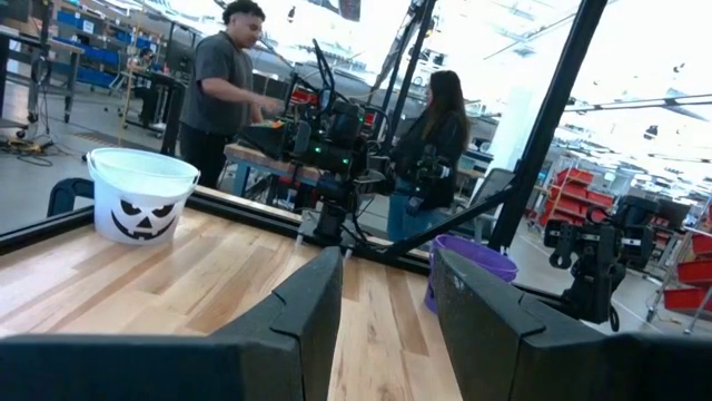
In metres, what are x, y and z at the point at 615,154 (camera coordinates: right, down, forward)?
(3.204, -0.612, 4.436)

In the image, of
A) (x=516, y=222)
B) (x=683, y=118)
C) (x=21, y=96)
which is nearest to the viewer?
(x=516, y=222)

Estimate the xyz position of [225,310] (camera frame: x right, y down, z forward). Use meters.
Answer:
(-0.169, 0.135, 0.454)

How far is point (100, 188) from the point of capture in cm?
51.2

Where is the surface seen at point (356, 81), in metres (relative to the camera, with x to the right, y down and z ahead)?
(-0.021, -1.442, 4.273)

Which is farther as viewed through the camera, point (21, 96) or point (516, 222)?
point (21, 96)

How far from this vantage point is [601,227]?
742 millimetres

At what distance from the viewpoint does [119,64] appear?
4658 millimetres

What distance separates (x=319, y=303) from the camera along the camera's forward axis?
71mm

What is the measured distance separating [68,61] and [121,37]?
0.735 metres

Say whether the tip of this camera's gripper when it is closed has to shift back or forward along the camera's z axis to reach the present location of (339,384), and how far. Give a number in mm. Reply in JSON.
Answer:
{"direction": "forward", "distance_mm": 275}

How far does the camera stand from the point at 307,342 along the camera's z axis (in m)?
0.062

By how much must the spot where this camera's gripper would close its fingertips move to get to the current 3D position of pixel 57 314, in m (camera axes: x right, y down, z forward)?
(-0.316, 0.094, 0.253)

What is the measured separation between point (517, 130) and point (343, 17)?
8.212ft

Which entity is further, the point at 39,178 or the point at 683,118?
the point at 683,118

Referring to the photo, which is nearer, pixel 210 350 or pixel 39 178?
pixel 210 350

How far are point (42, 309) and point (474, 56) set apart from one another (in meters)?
5.040

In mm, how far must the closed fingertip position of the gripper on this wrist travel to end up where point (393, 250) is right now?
688

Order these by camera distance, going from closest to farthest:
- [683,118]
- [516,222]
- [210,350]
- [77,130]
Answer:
[210,350] < [516,222] < [683,118] < [77,130]

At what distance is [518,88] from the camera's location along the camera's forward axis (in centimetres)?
439.7

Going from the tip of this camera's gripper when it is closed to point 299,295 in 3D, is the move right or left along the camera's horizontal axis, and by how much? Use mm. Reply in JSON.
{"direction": "left", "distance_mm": 22}

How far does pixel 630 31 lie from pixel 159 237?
5.147 metres

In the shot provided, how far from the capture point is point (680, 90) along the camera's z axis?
4101 millimetres

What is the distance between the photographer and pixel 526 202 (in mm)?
765

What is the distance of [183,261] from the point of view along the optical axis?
1.777 feet

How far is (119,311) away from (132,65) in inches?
199.70

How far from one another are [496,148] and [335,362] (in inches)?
180.55
